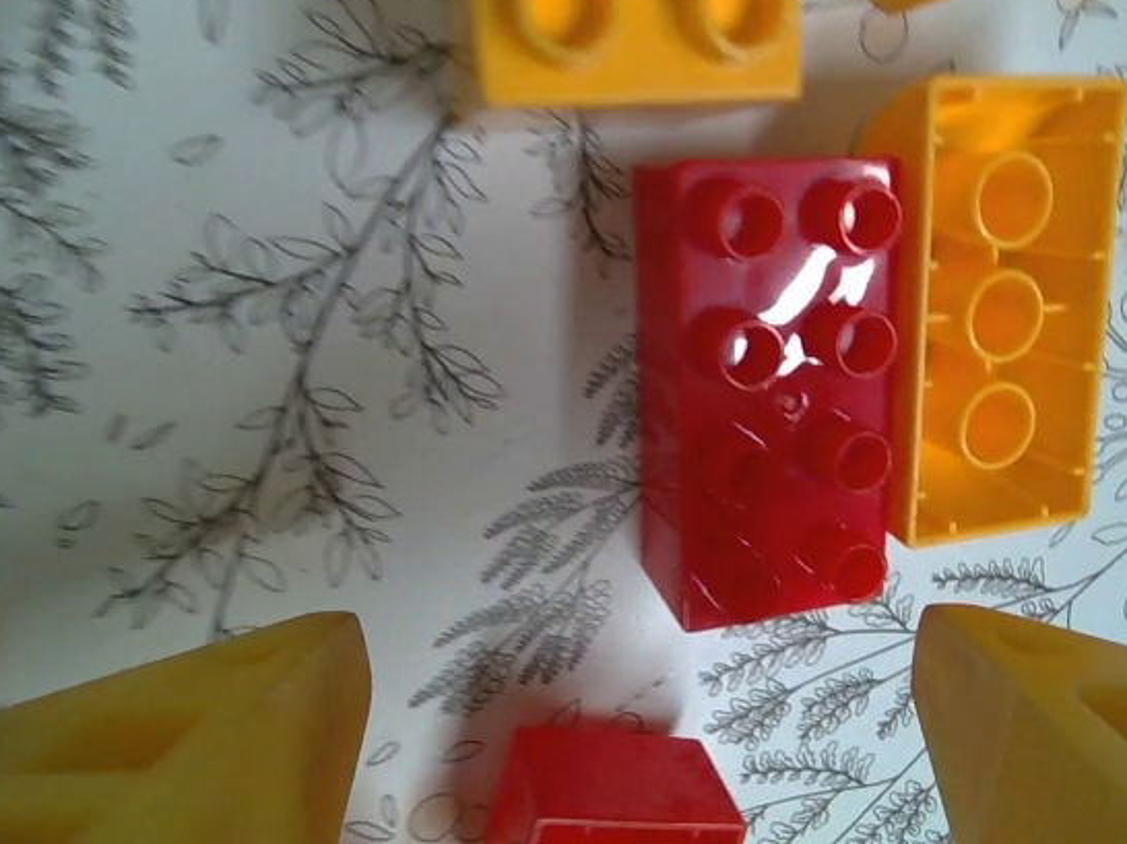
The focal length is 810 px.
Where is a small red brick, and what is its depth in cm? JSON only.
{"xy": [609, 791], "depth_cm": 11.3}
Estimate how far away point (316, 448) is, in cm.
11.1
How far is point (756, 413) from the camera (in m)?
0.10
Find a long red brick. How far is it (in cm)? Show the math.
Location: (775, 393)
Edges: (767, 161), (776, 617)
Size in pixels = √((776 - 767)² + (617 - 161)²) = 456 px
Actual size ≈ 6.2 cm
Distance from the camera = focal length · actual size / size in pixels = 810 · 6.2 / 456 = 11.0 cm
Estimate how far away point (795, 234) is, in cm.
10.1
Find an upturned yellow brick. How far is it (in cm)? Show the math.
Location: (1000, 308)
Edges: (993, 77), (993, 533)
Size in pixels = 533 - 77 = 456 px
Actual size ≈ 6.3 cm
Distance from the camera = focal length · actual size / size in pixels = 810 · 6.3 / 456 = 11.2 cm
